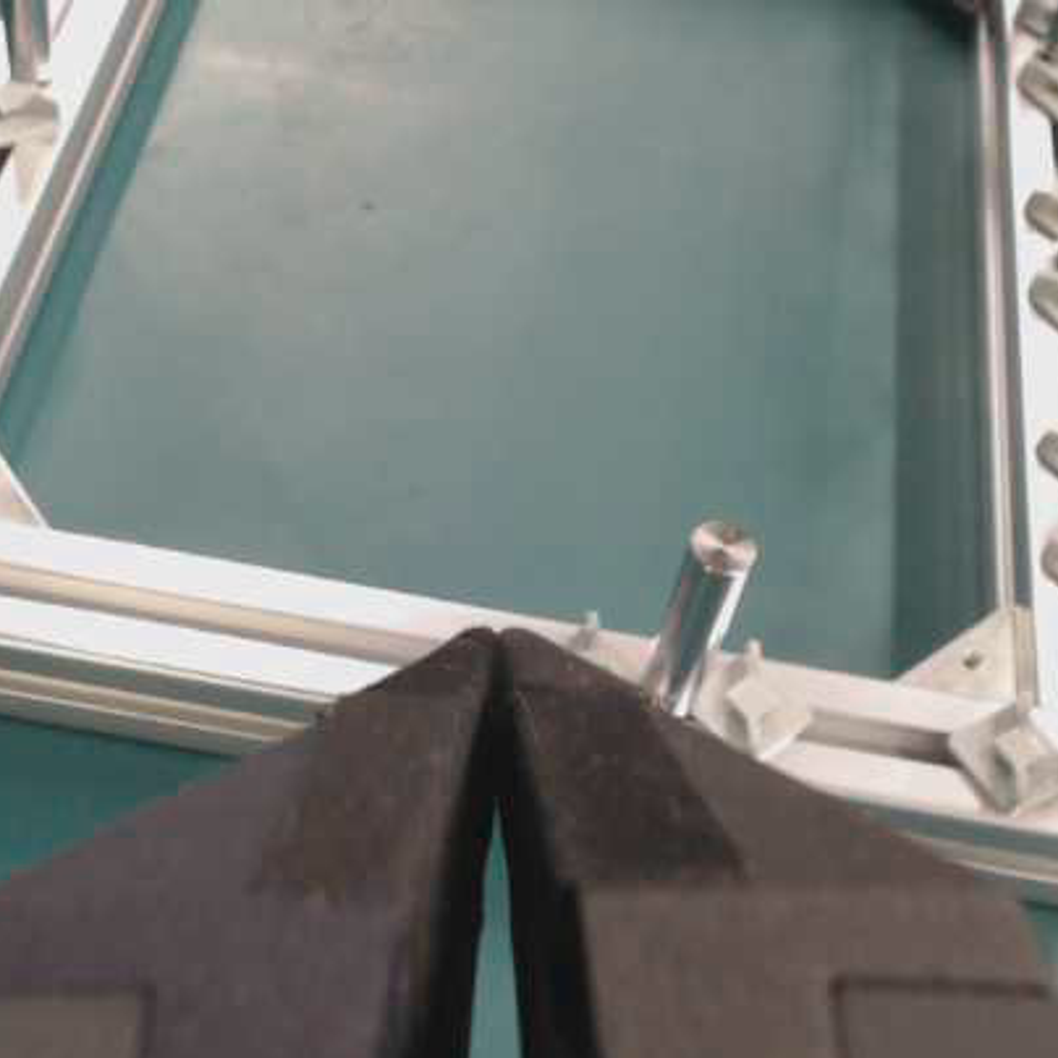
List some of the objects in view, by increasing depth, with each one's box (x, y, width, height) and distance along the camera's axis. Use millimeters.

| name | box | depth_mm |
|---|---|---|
| silver metal rod | [642, 521, 115, 197] | 302 |
| white plastic wing nut | [691, 642, 123, 117] | 336 |
| white plastic wing nut | [563, 610, 81, 74] | 345 |

